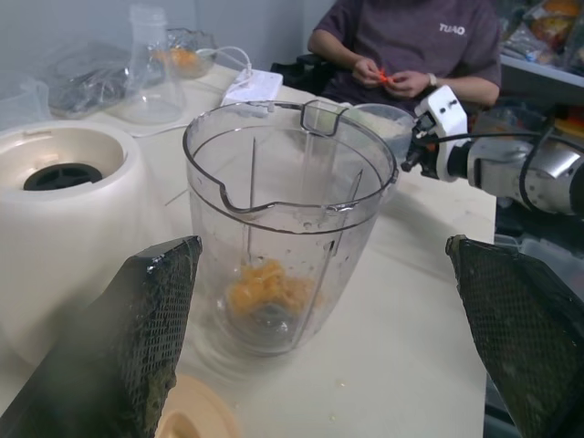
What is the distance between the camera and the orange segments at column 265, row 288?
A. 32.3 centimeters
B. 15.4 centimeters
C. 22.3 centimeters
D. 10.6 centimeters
C

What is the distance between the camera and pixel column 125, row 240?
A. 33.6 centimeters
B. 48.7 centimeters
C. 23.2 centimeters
C

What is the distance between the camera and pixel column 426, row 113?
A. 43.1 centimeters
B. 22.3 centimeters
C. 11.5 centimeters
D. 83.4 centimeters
A

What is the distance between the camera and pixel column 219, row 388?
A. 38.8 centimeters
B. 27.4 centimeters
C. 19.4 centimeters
B

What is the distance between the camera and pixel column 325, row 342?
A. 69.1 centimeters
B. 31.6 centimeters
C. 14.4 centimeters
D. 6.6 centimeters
B

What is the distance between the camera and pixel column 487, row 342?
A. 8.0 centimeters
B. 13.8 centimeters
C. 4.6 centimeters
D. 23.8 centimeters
A

